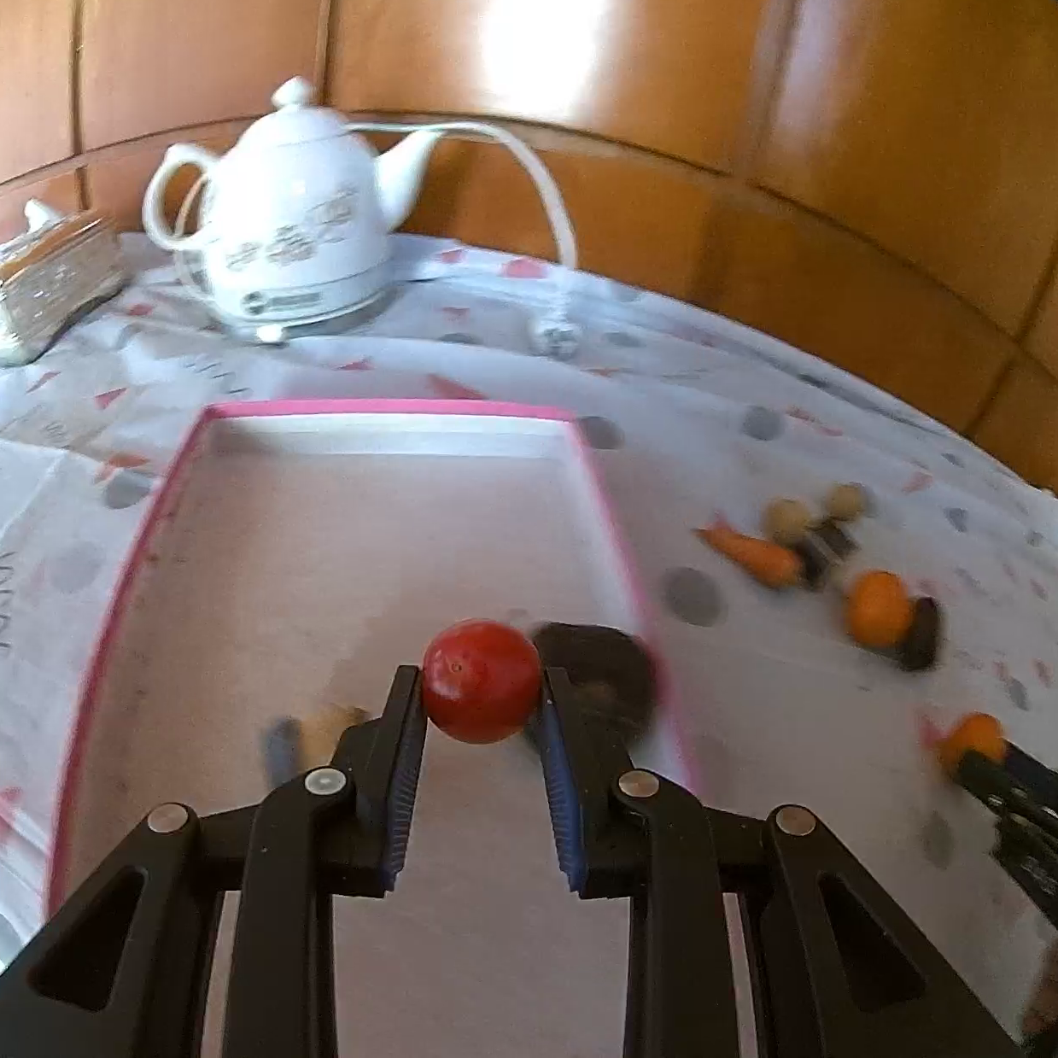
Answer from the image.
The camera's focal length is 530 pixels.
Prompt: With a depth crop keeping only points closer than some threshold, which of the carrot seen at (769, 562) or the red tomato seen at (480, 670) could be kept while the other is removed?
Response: The red tomato

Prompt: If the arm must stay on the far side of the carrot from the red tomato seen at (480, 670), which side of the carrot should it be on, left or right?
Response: Right

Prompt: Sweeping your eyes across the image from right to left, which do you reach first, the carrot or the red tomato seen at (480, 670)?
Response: The carrot

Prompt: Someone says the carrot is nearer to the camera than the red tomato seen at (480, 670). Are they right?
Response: No

